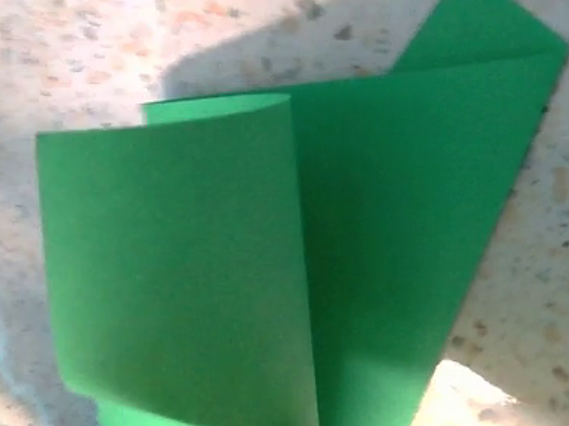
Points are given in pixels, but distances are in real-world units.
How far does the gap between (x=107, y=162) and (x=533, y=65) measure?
0.057m

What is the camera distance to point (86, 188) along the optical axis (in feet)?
0.268

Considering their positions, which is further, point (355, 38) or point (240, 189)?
point (355, 38)

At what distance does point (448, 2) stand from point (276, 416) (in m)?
0.063

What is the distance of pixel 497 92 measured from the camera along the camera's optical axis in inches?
3.27

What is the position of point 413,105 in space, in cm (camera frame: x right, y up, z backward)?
(1.8, 1.5, -8.9)

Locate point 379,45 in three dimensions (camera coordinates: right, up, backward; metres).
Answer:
(0.014, 0.025, -0.093)

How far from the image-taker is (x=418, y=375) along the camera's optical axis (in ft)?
0.337

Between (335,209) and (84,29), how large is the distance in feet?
0.255

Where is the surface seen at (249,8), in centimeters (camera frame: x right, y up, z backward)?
(-0.6, 3.6, -10.6)

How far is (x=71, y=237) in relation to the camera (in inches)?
3.35

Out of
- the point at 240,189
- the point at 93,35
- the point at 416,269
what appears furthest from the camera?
the point at 93,35

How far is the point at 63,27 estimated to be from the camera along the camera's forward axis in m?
0.139

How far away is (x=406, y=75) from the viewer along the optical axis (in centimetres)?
9.0

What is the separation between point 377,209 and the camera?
95 millimetres

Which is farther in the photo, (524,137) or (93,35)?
(93,35)

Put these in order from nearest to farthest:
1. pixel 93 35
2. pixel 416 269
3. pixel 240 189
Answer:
pixel 240 189
pixel 416 269
pixel 93 35

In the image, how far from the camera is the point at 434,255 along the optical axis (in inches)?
3.65

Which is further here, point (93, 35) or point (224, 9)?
point (93, 35)

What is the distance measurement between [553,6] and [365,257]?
0.141 ft

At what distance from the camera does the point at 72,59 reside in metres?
0.141

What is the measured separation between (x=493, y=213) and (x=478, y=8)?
0.092 ft

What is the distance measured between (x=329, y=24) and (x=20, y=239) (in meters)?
0.133
